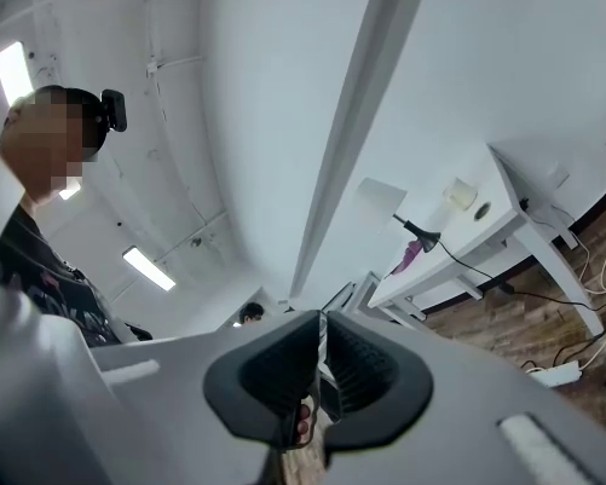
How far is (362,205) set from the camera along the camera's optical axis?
64.5 centimetres

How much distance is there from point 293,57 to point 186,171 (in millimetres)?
1899

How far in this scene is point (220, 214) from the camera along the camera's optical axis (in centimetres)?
291.1

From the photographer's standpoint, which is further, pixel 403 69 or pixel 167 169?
pixel 167 169

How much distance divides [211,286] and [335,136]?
383.2 centimetres

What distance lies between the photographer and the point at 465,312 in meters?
1.00

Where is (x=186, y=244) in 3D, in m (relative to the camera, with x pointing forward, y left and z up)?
(2.835, 1.933, -0.072)

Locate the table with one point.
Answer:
(502, 202)

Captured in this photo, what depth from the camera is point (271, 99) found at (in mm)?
989

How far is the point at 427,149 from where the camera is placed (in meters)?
0.70

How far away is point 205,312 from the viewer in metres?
3.46

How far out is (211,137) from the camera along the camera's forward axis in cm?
183.9

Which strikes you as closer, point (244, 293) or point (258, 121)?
point (258, 121)

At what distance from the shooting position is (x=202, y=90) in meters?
1.40

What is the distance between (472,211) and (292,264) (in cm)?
212.2

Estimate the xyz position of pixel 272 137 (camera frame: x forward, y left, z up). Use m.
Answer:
(1.206, 0.236, 0.763)

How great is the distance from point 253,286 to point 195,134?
2991 mm

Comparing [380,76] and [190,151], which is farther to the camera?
[190,151]
